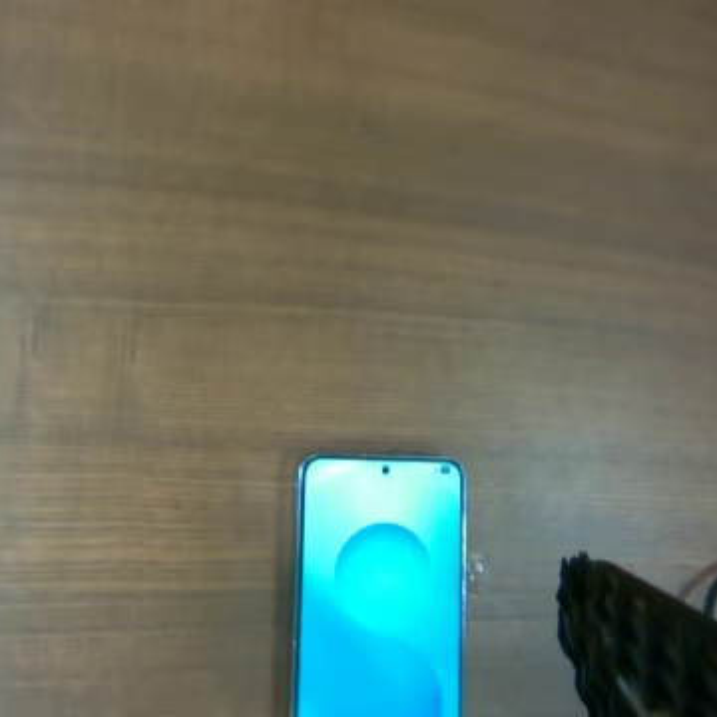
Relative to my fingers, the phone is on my right.
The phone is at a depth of two hundred fifty millimetres.
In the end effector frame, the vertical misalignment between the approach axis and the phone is one hundred twenty-seven millimetres down.
